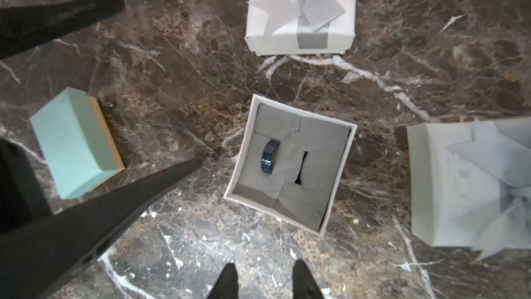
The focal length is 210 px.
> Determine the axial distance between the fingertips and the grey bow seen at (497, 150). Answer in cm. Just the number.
4.8
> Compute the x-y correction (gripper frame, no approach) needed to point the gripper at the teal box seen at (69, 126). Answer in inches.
6.7 left; 1.1 up
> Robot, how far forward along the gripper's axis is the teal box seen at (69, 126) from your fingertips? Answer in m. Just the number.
0.107
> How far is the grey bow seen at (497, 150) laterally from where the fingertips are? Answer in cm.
13.6 right
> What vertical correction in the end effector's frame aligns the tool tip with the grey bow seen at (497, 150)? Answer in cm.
3.6 up
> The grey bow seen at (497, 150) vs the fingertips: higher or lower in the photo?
higher
